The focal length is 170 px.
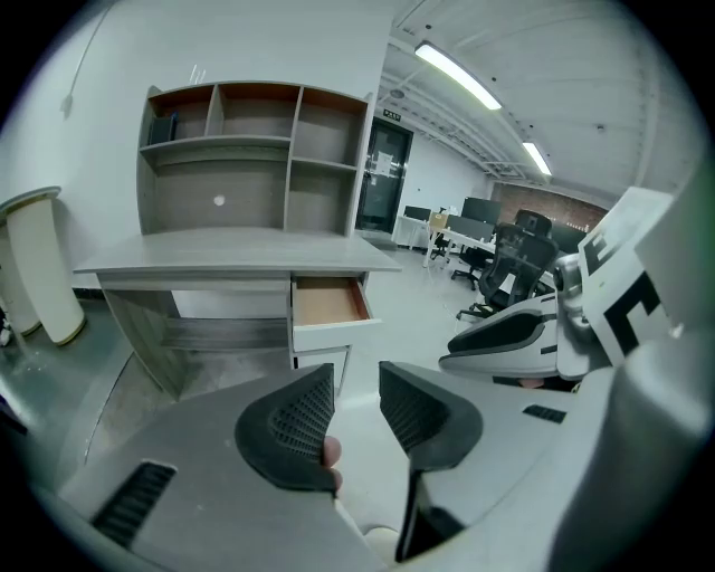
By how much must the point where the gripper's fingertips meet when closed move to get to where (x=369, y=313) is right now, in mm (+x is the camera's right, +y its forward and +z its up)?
(25, 312, -21)

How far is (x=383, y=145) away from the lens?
2846 millimetres

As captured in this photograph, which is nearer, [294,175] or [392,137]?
[294,175]

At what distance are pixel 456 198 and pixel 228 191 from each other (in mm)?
4788

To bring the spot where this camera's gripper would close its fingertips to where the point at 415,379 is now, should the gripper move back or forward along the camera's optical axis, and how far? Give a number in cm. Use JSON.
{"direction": "back", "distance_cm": 2.7}

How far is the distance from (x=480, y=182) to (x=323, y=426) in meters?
5.812

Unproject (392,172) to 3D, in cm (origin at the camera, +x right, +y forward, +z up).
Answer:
(77.7, 316.4, 236.9)

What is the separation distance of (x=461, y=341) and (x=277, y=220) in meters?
0.754

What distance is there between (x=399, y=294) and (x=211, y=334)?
5.519 ft

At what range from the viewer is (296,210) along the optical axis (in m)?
0.673

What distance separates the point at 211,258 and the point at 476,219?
2729 mm

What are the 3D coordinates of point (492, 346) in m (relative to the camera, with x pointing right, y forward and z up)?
(0.130, 0.130, -0.060)

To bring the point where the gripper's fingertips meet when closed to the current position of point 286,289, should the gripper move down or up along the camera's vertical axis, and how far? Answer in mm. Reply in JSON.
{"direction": "up", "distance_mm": 38}

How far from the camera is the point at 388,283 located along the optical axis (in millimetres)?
2064

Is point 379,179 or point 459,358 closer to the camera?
point 459,358

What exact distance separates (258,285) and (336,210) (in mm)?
509

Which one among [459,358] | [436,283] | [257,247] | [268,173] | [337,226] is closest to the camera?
[459,358]

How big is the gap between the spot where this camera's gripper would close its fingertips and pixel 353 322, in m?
0.263

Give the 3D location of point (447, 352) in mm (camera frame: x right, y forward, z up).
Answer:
(692, 1138, -520)

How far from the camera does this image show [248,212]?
608 mm

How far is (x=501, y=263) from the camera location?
115.7 cm

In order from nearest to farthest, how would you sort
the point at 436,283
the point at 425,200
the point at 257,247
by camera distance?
the point at 257,247 → the point at 436,283 → the point at 425,200

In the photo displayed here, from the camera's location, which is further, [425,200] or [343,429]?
[425,200]

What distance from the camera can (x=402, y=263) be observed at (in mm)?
2884

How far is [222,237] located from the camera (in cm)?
44.8

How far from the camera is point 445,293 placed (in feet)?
6.826

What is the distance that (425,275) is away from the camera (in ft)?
8.330
